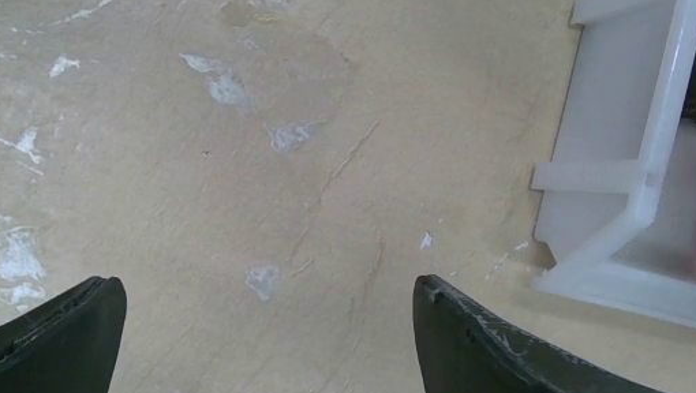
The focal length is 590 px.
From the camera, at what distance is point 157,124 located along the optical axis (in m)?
0.262

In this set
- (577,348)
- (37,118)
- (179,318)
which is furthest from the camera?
(577,348)

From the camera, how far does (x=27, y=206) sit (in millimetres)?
248

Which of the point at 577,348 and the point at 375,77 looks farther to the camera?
the point at 577,348

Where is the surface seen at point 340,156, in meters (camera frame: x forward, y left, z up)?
(0.288, 0.005, 0.020)

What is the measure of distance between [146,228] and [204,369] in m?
0.072

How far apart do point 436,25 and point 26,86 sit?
19.7 cm

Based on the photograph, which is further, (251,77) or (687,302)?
(687,302)

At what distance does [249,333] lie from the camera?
0.278m

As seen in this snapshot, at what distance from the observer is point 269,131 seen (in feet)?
0.910

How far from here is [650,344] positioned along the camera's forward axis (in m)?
0.344

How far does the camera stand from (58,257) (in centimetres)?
25.2

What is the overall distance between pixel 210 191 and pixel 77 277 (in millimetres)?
71

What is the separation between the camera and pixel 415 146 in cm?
29.9

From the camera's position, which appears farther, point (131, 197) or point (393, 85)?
point (393, 85)

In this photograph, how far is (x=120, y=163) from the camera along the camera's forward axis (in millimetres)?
258

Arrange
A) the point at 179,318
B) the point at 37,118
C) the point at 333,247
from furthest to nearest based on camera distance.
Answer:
the point at 333,247 → the point at 179,318 → the point at 37,118

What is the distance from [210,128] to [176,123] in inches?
0.62

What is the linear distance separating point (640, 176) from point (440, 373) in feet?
0.528

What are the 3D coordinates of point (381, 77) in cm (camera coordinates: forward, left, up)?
(29.2, -1.6, 5.9)

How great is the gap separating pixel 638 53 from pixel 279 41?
0.532 feet

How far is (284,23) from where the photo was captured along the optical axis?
0.277m

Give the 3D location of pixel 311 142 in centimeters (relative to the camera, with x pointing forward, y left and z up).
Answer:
(28.3, 1.8, 2.6)
